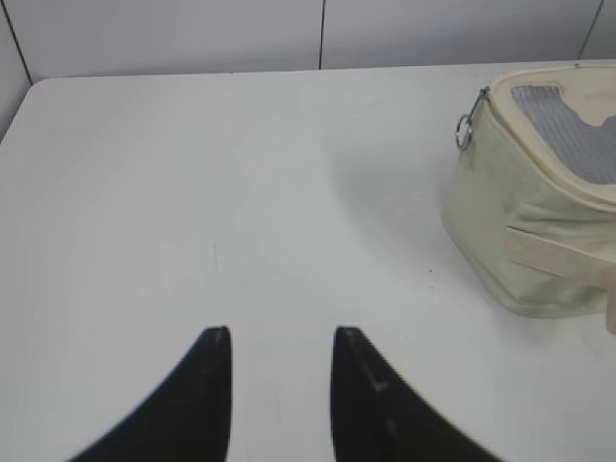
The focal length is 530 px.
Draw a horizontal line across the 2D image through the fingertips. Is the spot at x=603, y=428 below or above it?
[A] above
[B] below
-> B
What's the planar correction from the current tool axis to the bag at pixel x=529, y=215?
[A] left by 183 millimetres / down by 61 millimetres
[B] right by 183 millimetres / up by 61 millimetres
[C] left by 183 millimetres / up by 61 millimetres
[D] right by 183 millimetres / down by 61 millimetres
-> D
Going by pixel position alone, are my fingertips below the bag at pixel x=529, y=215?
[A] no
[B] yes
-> B
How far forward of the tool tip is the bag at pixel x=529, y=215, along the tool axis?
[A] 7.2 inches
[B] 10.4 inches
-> B
